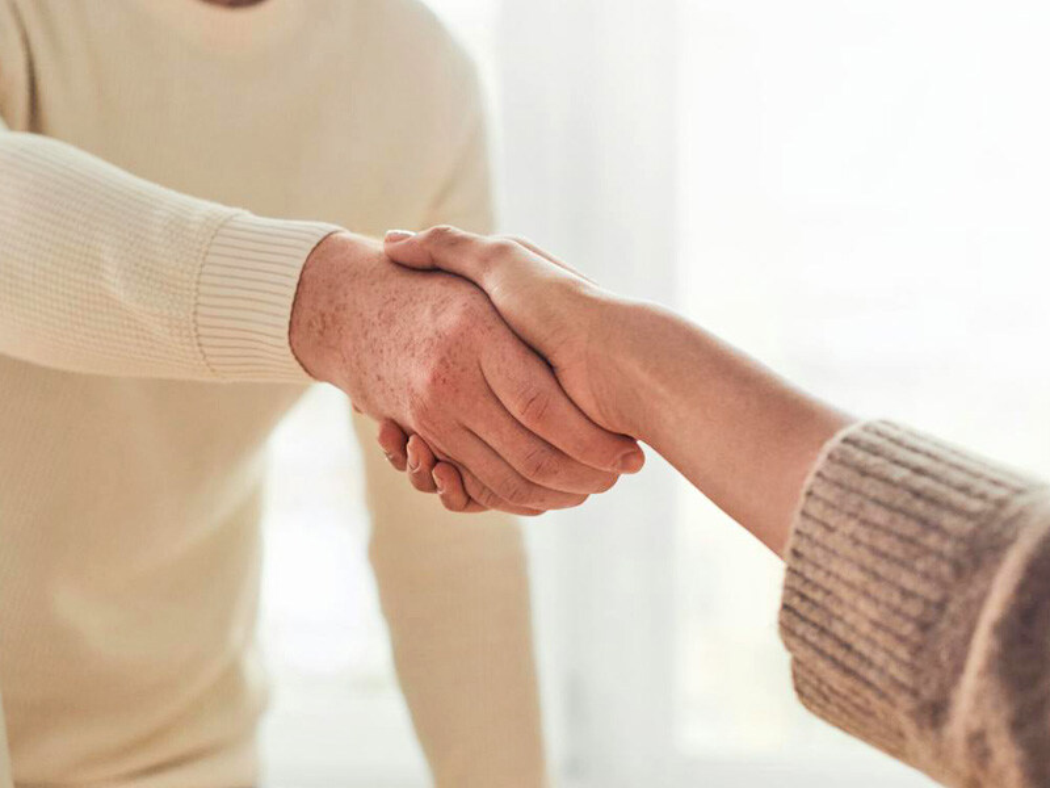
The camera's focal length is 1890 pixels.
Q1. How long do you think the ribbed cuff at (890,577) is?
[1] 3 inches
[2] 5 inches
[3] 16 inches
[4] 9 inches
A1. 2

